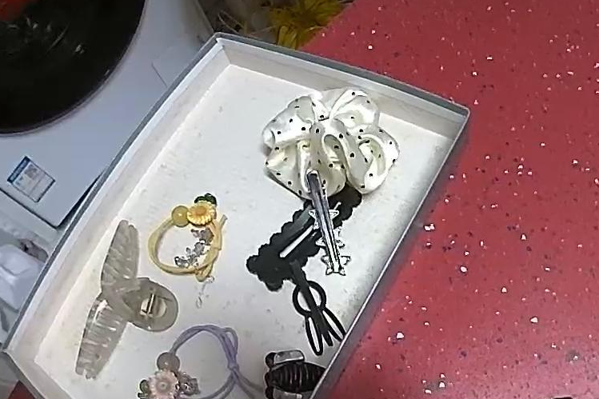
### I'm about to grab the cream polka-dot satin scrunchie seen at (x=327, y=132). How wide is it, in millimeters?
Roughly 75 millimeters.

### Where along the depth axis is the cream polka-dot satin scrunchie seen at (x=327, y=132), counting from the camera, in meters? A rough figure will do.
Its depth is about 0.26 meters.

